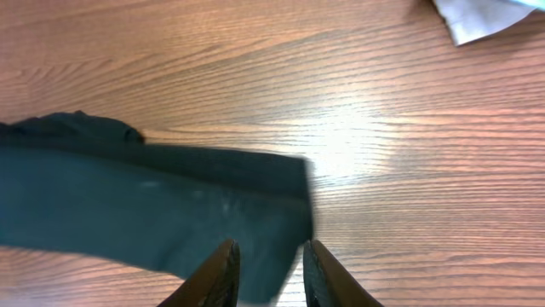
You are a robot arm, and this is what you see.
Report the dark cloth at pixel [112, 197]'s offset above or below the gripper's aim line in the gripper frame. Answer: Down 0.143 m
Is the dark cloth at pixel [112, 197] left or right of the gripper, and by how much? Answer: Left 0.219 m
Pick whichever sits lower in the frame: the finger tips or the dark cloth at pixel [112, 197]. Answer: The finger tips
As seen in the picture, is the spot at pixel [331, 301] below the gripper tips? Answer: Yes
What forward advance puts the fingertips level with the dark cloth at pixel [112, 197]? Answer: About 0.246 m
